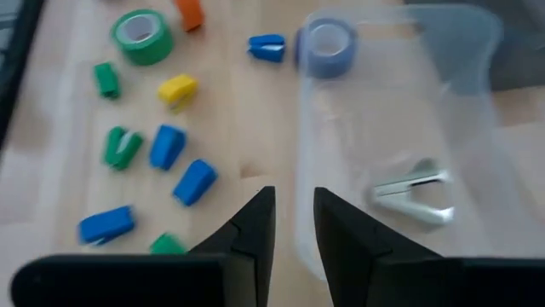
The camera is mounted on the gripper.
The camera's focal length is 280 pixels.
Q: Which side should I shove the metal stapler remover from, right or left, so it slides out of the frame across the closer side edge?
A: left
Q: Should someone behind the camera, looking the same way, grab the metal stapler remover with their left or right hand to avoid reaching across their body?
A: right
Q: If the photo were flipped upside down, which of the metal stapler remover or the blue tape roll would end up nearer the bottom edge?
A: the blue tape roll
